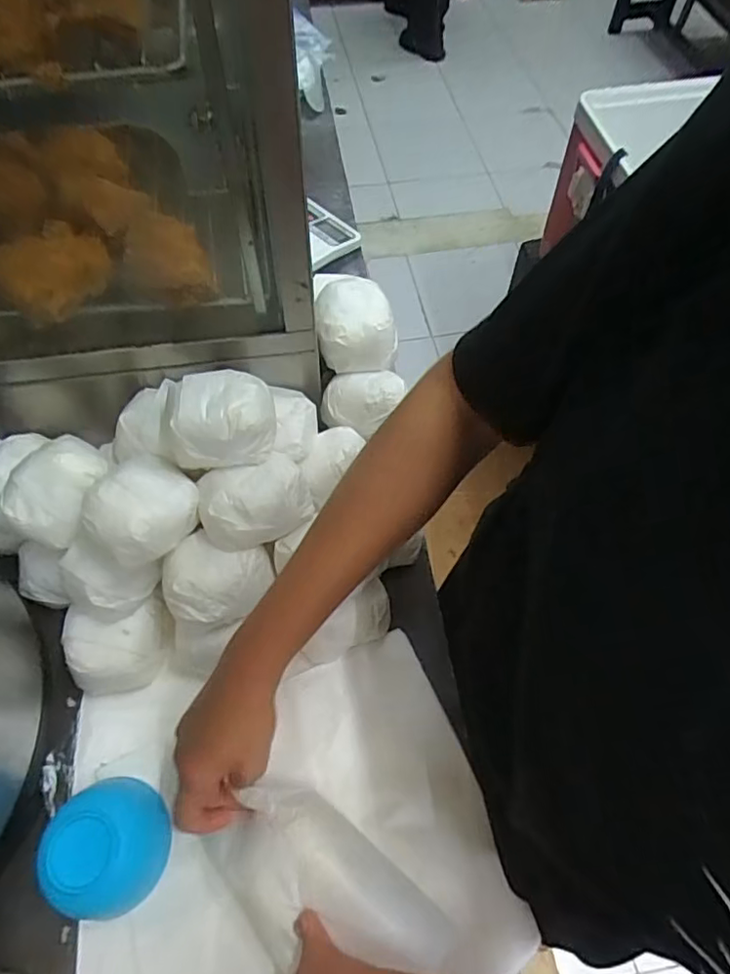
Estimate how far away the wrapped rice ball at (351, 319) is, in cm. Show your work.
Endpoints: (354, 276), (354, 373)
Real size ≈ 9.1 cm
Size in pixels = 373 - 276 = 97 px
Focal length ≈ 580 px
Depth = focal length × real size / size in pixels = 580 × 9.1 / 97 = 54.4 cm
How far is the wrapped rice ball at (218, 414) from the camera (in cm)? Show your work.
Endpoints: (163, 421), (276, 421)
Real size ≈ 8.8 cm
Size in pixels = 276 - 163 = 113 px
Depth = focal length × real size / size in pixels = 580 × 8.8 / 113 = 45.2 cm
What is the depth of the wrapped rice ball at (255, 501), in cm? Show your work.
Endpoints: (200, 521), (308, 488)
Real size ≈ 8.9 cm
Size in pixels = √((308 - 200)² + (521 - 488)²) = 113 px
Depth = focal length × real size / size in pixels = 580 × 8.9 / 113 = 45.7 cm
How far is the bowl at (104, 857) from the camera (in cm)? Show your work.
Endpoints: (106, 778), (105, 920)
Real size ≈ 10.1 cm
Size in pixels = √((106 - 105)² + (920 - 778)²) = 142 px
Depth = focal length × real size / size in pixels = 580 × 10.1 / 142 = 41.3 cm
